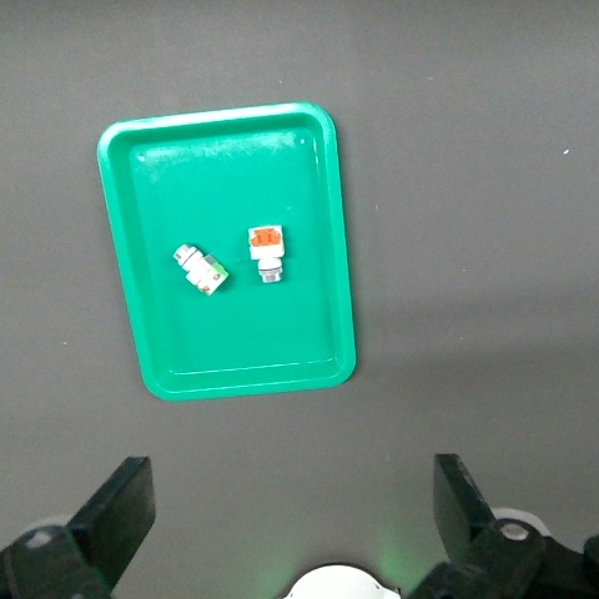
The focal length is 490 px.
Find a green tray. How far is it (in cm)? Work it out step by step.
Location: (192, 180)
Endpoints: (213, 111), (242, 394)
Apparent size = √((242 - 213)² + (394 - 111)²) = 284 px
Real size ≈ 33.1 cm
Depth = focal length · real size / apparent size = 490 · 33.1 / 284 = 57.1 cm
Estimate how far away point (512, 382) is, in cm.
62.6
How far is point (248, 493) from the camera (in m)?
0.666
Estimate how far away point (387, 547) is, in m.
0.689
